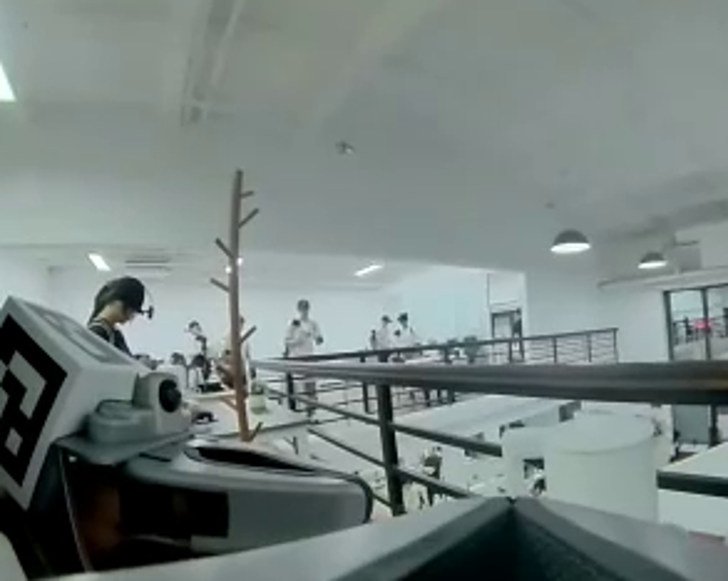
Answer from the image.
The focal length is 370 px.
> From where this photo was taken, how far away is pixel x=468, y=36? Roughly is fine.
about 280 cm
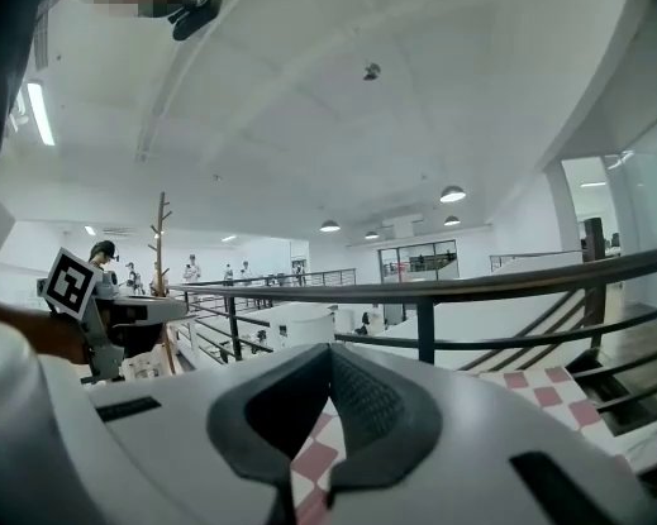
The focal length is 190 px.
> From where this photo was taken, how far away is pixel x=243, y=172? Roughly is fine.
about 395 cm
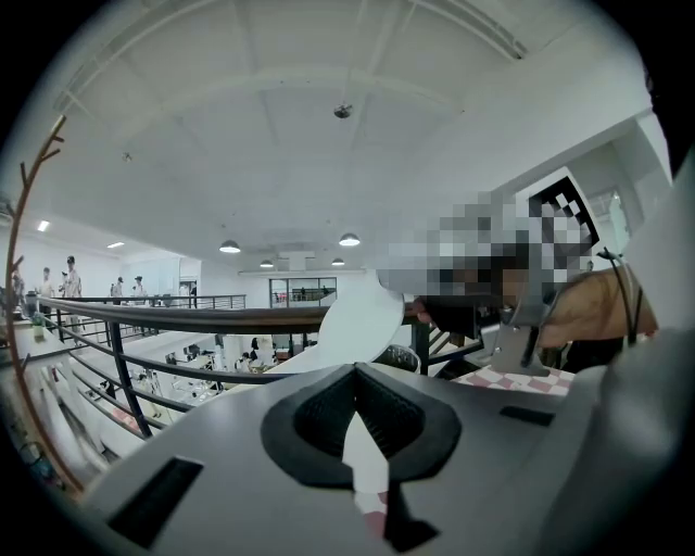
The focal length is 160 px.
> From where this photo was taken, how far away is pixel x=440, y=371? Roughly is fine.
about 207 cm
